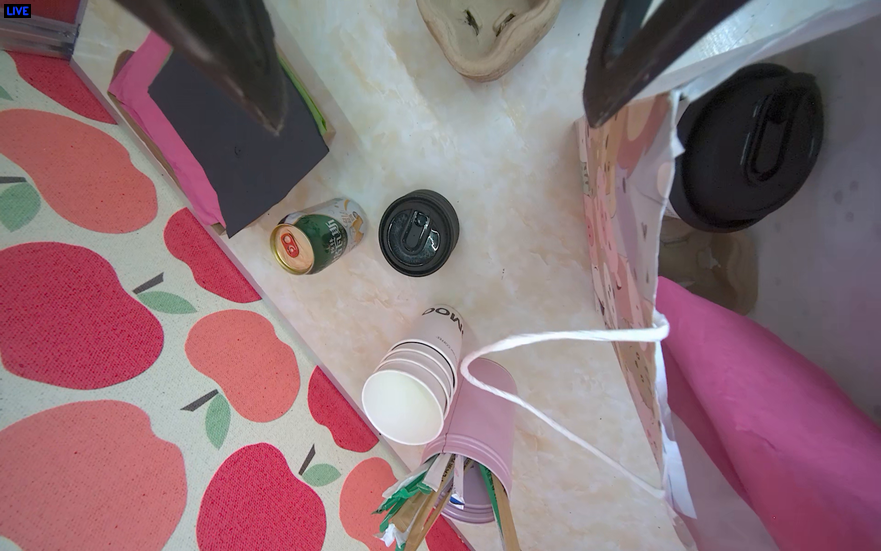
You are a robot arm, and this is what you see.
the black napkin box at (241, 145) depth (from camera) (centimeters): 37.2
